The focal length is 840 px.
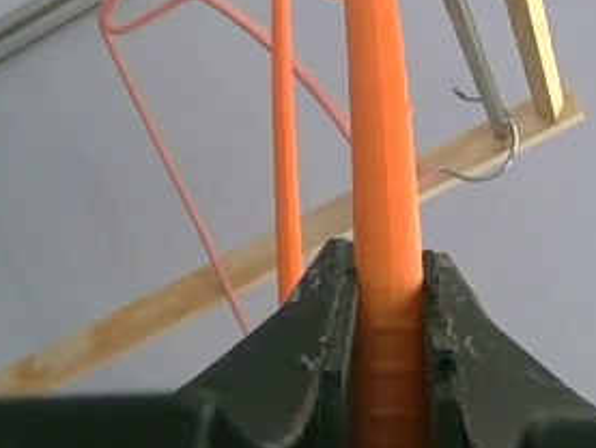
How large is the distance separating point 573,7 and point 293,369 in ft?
2.37

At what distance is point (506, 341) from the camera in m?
0.10

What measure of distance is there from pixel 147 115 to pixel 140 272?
0.15m

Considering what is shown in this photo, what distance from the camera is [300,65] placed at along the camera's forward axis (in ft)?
2.62

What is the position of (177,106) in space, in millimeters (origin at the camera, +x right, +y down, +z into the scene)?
(-115, -115, 828)

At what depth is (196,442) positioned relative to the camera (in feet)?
0.13

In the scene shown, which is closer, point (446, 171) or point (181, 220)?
point (446, 171)

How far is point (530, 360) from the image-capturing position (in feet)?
0.30

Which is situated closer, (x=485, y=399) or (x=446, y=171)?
(x=485, y=399)

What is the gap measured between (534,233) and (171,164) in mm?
351

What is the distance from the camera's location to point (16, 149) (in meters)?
0.86

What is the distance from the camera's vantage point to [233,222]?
0.82 m

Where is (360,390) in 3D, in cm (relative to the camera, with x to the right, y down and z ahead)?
(0.8, 2.2, 11.1)

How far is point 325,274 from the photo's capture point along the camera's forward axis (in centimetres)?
12.6

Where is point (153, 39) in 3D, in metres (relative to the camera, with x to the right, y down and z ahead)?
(-0.139, -0.180, 0.830)

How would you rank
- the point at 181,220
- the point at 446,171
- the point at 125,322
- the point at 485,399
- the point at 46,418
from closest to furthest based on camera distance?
the point at 46,418 < the point at 485,399 < the point at 446,171 < the point at 125,322 < the point at 181,220

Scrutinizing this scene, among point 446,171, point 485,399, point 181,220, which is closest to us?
point 485,399

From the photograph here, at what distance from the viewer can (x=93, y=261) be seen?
2.783 ft

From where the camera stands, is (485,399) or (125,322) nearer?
(485,399)

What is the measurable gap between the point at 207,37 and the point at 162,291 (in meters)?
0.36

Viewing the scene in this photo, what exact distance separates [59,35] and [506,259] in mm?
486

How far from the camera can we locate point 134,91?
2.678 feet

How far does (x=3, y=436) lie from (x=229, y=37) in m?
0.80
